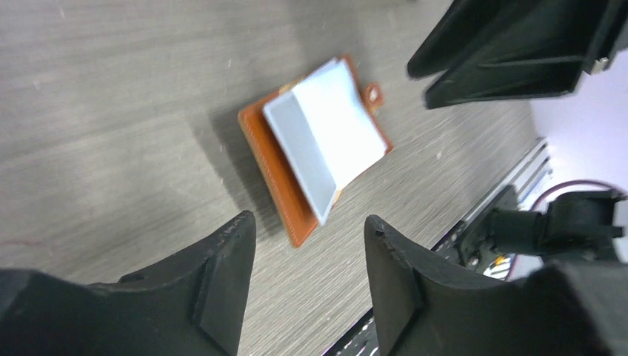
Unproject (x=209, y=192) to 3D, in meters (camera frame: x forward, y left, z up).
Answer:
(0.221, 0.072, -0.009)

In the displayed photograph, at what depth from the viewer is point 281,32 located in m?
0.262

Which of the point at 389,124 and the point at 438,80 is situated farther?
the point at 389,124

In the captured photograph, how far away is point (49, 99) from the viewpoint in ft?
0.555

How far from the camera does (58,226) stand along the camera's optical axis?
0.169 m

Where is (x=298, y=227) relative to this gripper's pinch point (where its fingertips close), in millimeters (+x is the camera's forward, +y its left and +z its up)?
(80, 9, -16)

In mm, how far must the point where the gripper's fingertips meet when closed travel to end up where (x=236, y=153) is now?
107

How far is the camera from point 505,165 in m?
0.530

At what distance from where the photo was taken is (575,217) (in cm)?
37.0

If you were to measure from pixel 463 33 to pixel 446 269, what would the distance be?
0.593ft

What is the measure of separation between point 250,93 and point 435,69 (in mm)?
134

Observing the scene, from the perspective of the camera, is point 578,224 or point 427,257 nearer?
point 427,257

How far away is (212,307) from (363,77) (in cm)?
28.5

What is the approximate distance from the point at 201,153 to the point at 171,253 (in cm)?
6.8

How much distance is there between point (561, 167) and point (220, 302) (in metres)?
0.782

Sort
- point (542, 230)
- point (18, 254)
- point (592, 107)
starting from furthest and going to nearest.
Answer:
point (592, 107) > point (542, 230) > point (18, 254)

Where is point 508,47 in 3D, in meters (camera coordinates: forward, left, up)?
(0.171, -0.105, 0.071)

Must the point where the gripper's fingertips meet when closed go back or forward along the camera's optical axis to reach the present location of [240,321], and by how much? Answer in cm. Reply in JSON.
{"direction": "back", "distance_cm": 3.3}

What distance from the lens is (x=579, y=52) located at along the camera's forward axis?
0.548 feet

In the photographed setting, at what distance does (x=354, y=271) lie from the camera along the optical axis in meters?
0.305

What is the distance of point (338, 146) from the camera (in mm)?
282

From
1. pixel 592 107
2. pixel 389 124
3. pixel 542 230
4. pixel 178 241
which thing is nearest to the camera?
pixel 178 241

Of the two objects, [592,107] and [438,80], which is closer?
[438,80]

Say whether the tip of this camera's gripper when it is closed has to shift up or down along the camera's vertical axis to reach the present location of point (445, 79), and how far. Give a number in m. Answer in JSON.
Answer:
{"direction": "up", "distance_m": 0.076}

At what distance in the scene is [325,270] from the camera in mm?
283

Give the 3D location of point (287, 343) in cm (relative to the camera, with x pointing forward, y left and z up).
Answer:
(25.6, 2.1, -13.1)

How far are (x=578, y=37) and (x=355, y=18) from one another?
0.655 ft
